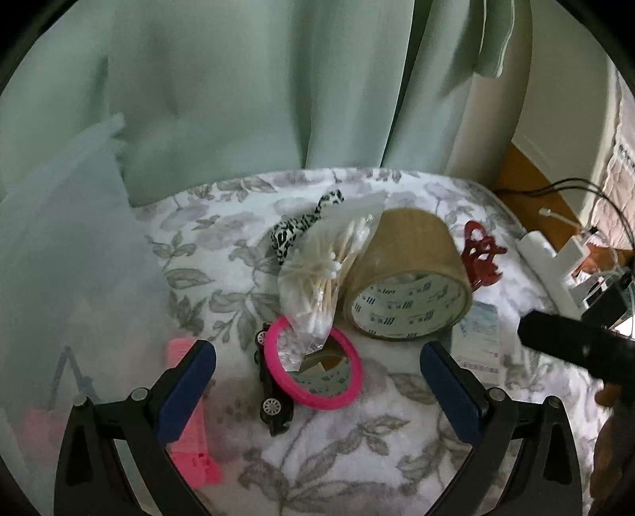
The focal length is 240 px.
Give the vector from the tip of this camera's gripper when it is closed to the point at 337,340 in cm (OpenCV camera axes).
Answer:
(1.6, 1.6, 4.5)

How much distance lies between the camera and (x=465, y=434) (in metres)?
0.058

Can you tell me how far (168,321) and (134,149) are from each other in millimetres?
264

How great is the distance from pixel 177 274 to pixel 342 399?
191 mm

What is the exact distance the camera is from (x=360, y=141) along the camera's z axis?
0.923 feet

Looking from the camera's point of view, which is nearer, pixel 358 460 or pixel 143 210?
pixel 358 460

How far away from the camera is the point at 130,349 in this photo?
16.2 cm

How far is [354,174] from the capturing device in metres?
0.317

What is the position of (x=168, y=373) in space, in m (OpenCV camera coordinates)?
(-0.056, 0.038, 0.074)

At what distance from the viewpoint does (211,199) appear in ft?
0.971

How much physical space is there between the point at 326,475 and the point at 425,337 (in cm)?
12.4

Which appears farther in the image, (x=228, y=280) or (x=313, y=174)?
(x=313, y=174)

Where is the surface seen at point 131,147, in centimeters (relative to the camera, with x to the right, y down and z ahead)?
(-26.7, -18.2, 24.4)

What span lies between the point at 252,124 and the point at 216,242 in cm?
15.2

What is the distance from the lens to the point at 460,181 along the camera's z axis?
1.111 ft

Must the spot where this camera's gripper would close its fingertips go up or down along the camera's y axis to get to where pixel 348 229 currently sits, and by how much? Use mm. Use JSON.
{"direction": "up", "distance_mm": 60}

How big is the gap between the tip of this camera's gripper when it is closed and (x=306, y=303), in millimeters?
19

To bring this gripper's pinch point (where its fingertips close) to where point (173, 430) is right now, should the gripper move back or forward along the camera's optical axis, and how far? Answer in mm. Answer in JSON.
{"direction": "back", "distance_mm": 71}

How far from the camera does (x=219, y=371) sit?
0.159 metres

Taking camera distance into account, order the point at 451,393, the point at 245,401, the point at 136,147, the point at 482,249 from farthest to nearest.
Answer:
the point at 136,147 > the point at 482,249 > the point at 245,401 > the point at 451,393

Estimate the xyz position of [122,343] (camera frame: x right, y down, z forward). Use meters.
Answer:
(-0.169, 0.062, 0.157)

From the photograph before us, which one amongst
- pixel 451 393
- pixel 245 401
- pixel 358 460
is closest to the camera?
pixel 451 393

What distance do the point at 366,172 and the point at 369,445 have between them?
1.051 ft

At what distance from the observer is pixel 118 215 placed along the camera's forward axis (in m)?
0.113

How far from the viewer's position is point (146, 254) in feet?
0.524

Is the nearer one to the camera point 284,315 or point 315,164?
point 284,315

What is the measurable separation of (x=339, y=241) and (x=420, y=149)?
0.271m
